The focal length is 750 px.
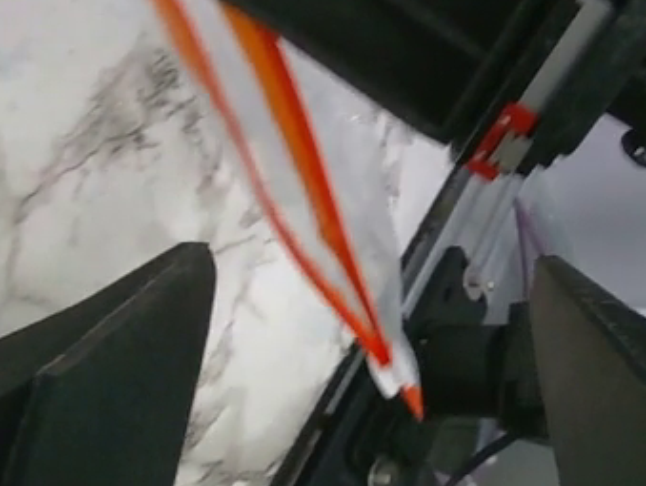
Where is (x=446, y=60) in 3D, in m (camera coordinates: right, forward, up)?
(0.029, 0.173, 0.044)

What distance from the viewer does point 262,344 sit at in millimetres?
415

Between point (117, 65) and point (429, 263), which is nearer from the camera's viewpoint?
point (117, 65)

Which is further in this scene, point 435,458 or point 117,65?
point 435,458

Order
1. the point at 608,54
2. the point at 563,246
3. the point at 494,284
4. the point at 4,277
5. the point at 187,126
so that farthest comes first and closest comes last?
1. the point at 563,246
2. the point at 494,284
3. the point at 187,126
4. the point at 4,277
5. the point at 608,54

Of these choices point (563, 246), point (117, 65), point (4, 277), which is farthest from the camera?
point (563, 246)

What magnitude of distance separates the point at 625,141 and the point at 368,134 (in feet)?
1.034

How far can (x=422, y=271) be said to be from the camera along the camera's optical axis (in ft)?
1.787

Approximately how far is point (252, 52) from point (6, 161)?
0.512ft

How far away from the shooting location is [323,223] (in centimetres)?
20.9

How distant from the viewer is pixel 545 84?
0.517ft

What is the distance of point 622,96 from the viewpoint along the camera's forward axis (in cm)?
16.8

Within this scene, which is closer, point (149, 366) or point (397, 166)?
point (149, 366)

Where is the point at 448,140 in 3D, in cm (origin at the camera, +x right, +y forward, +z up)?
(3.0, 17.6, 2.5)

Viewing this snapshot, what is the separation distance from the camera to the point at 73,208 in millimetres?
331

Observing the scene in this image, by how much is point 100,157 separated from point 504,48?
0.228 metres

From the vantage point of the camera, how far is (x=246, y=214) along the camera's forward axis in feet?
1.355

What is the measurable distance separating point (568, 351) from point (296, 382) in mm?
333

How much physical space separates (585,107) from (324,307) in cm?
31.7

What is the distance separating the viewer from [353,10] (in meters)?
0.177

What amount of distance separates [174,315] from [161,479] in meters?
0.026

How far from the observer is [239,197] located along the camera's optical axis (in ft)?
1.340

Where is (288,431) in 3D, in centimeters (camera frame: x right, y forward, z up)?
(-1.8, 42.8, -10.4)
